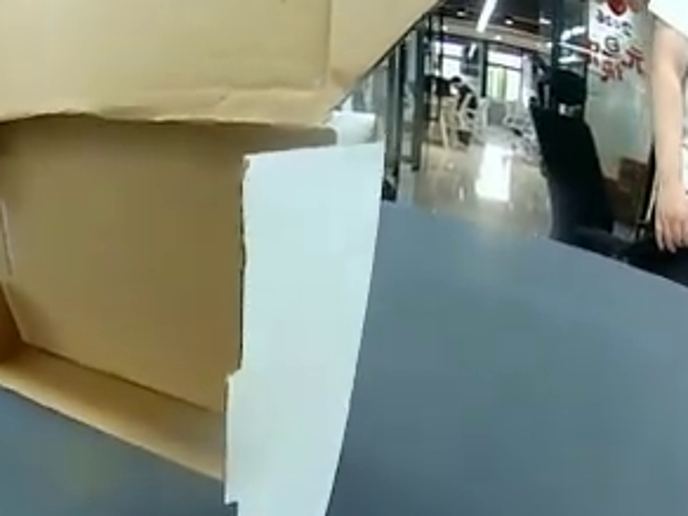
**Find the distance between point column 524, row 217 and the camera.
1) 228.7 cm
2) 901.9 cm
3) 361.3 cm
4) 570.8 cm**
3

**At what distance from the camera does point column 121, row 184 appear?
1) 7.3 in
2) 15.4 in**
1

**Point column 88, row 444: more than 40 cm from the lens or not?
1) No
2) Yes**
1

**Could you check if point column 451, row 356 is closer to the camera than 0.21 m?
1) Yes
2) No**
2

